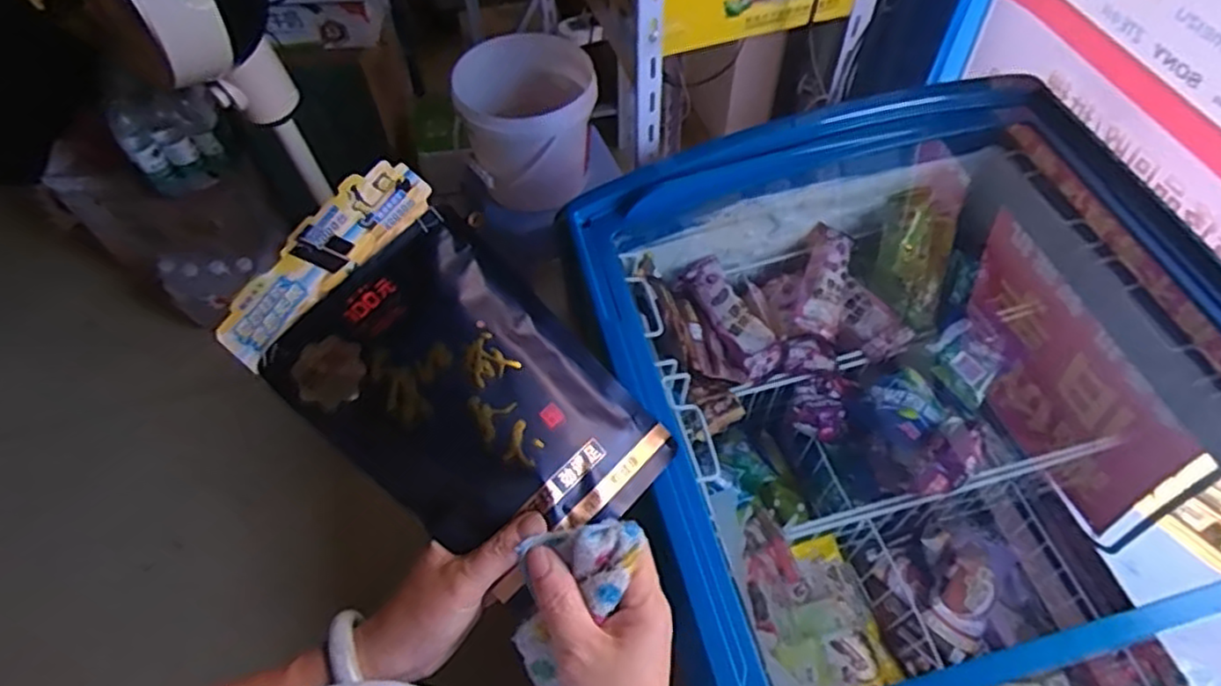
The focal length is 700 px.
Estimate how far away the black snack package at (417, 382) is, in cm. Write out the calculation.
Edge pixels: (309, 216), (612, 518)
Physical size ≈ 27.0 cm
Size in pixels = sqrt((612 - 309)^2 + (518 - 216)^2) = 428 px
Distance = focal length * physical size / size in pixels = 700 * 27.0 / 428 = 44.2 cm
